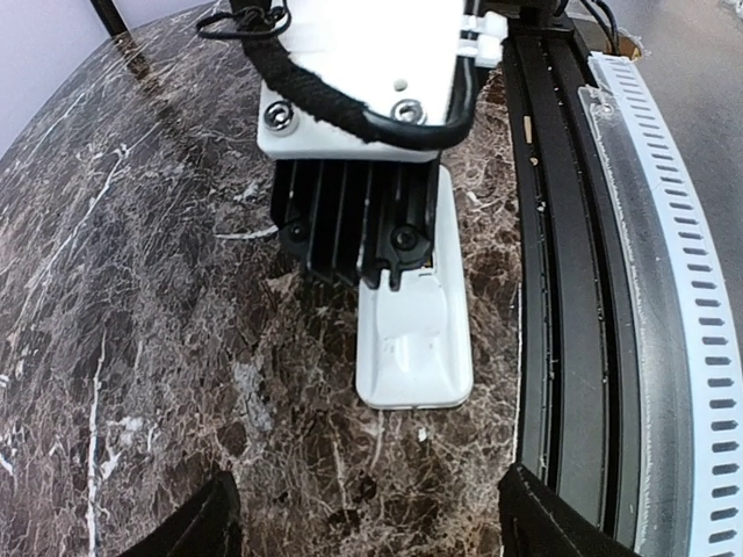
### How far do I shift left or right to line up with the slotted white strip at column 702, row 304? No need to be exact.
Right by 18 centimeters

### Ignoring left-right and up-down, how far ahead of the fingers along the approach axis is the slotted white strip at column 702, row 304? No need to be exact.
Approximately 8 centimeters

